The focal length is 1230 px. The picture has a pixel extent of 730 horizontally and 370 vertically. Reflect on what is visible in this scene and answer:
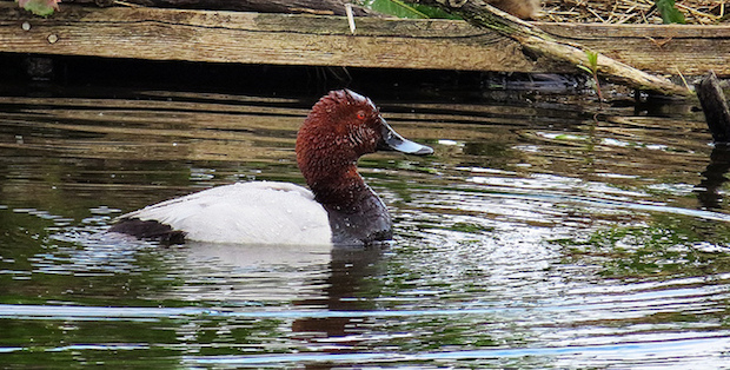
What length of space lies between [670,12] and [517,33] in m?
2.51

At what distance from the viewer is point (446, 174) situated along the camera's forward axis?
8094 mm

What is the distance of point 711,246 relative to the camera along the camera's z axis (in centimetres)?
624

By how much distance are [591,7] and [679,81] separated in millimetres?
1612

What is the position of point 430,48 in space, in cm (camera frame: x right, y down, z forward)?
(59, -122, 1104)

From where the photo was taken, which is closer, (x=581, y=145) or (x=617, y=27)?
(x=581, y=145)

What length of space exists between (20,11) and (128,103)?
131cm

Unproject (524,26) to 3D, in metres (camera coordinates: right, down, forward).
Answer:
(1.31, -1.30, 10.06)

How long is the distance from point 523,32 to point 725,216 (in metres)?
3.34

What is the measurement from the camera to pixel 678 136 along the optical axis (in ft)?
33.1

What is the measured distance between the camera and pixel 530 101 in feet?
39.1

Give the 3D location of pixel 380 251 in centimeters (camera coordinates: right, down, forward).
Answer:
(8, 34, 623)

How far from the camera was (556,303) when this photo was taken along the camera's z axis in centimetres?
510

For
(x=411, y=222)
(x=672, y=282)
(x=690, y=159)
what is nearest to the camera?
(x=672, y=282)

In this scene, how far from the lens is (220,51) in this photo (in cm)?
1091

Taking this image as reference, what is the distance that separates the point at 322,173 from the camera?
6.55 metres

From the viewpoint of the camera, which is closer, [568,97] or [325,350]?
[325,350]

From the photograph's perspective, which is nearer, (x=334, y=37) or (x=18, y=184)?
(x=18, y=184)

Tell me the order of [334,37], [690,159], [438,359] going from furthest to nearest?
[334,37] → [690,159] → [438,359]

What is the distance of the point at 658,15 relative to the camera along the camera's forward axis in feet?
43.5

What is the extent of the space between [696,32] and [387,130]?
5.31 metres

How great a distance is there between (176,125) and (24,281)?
4.43 meters

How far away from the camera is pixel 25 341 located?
4.40m
